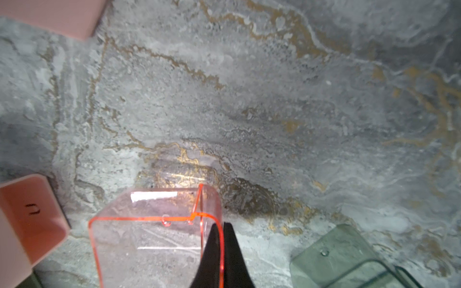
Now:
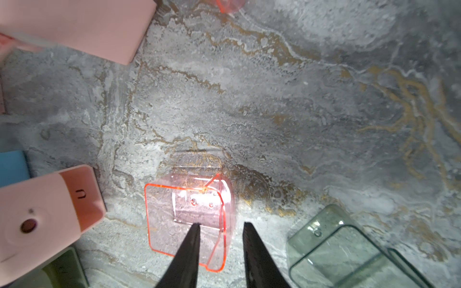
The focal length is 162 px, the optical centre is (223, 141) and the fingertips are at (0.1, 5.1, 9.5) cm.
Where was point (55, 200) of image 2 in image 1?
out of view
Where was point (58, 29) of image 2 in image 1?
out of view
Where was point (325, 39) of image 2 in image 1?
[360, 26]
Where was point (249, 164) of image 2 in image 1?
[251, 178]
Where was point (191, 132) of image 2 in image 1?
[180, 137]
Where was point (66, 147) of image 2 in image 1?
[4, 149]
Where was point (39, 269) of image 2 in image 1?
out of view
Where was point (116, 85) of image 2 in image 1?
[70, 68]
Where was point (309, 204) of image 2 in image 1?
[318, 222]
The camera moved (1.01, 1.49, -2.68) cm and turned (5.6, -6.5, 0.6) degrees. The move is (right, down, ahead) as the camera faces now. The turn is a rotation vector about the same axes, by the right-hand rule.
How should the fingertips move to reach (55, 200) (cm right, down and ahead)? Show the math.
Match in image 1: out of view, so can't triangulate
Depth by eye ≈ 12.2 cm
Right of the camera ≈ -12.7 cm
Down from the camera ≈ 4.2 cm
From the fingertips = (right, down, depth) - fingertips = (-12.7, 4.2, 12.2) - (0.1, 5.1, 9.5) = (-12.8, -0.9, 2.7) cm
Between the fingers? no
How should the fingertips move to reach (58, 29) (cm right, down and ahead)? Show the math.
Match in image 1: out of view, so can't triangulate
Depth by eye ≈ 8.4 cm
Right of the camera ≈ -8.6 cm
Down from the camera ≈ -5.4 cm
From the fingertips = (right, down, depth) - fingertips = (-8.6, -5.4, 8.4) - (0.1, 5.1, 9.5) = (-8.7, -10.5, -1.1) cm
Between the fingers? no
